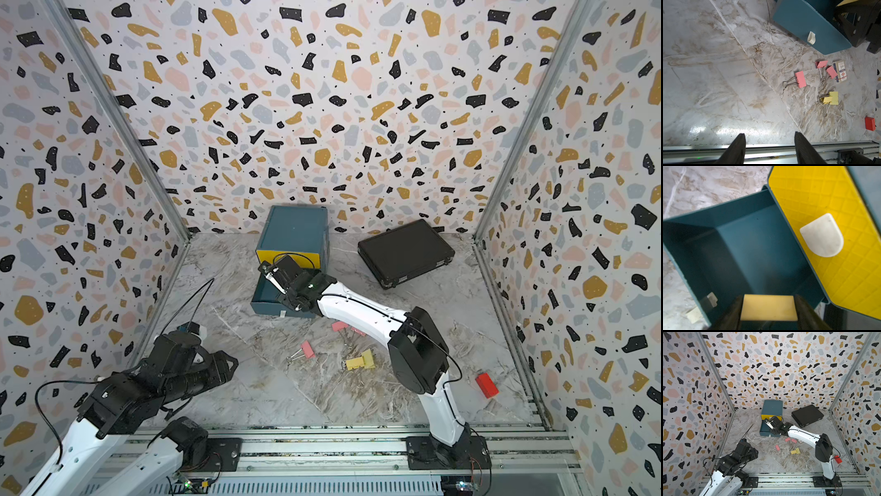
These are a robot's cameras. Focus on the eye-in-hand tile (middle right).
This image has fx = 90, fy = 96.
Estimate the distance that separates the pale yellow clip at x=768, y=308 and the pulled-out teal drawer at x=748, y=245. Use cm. approx. 11.4 cm
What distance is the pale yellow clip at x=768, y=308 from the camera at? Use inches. approx. 3.1 in
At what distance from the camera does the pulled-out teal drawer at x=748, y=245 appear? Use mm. approx. 170 mm
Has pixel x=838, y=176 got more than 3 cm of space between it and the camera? yep
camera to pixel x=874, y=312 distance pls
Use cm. approx. 9.3 cm
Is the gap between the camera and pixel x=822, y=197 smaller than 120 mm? yep
